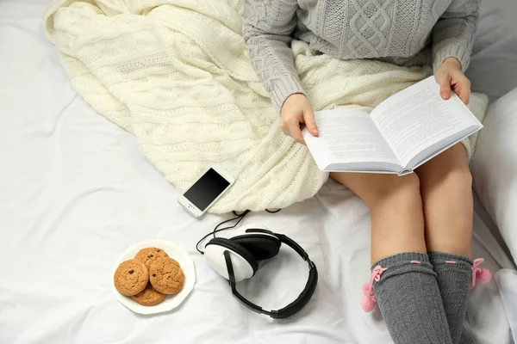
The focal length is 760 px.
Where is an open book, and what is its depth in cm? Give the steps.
Position in the image: (390, 132)
Opposite edges: (311, 150), (473, 114)
Apparent span = √((473 - 311)² + (150 - 114)²) = 166 px
Physical span ≈ 30.6 cm
Depth = focal length × physical span / apparent span = 760 × 30.6 / 166 = 140.1 cm
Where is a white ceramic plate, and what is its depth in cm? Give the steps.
Position in the image: (169, 298)
Opposite edges: (122, 304), (189, 254)
Apparent span = √((189 - 122)² + (304 - 254)²) = 84 px
Physical span ≈ 15.8 cm
Depth = focal length × physical span / apparent span = 760 × 15.8 / 84 = 143.0 cm
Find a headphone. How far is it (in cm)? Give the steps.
Position in the image: (247, 260)
Opposite edges: (211, 239), (312, 294)
Apparent span = √((312 - 211)² + (294 - 239)²) = 115 px
Physical span ≈ 21.3 cm
Depth = focal length × physical span / apparent span = 760 × 21.3 / 115 = 140.8 cm
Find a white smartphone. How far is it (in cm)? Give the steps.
Position in the image: (206, 191)
Opposite edges: (186, 210), (227, 171)
Apparent span = √((227 - 186)² + (210 - 171)²) = 57 px
Physical span ≈ 11.5 cm
Depth = focal length × physical span / apparent span = 760 × 11.5 / 57 = 153.3 cm
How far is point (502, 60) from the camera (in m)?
1.796
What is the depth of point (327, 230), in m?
1.543
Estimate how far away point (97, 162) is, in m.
1.586
